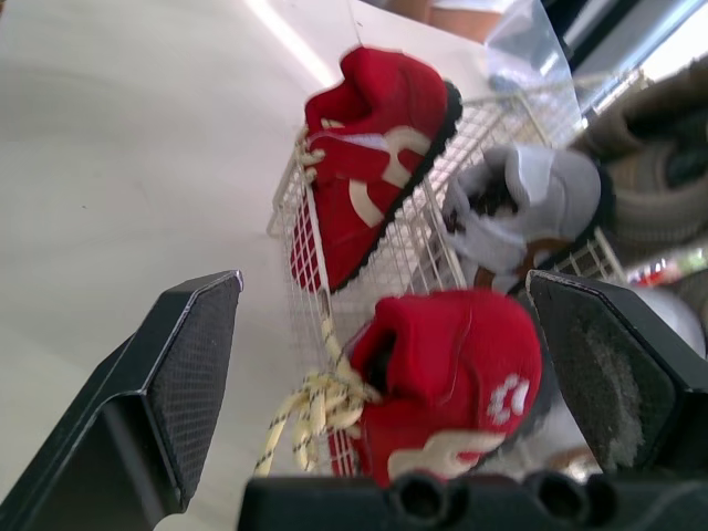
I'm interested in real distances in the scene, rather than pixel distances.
the point at (330, 388) to the point at (270, 246) dist ... 0.21m
sensor-to-point at (330, 388) distance ... 0.16m
the point at (197, 302) observed depth ... 0.08m
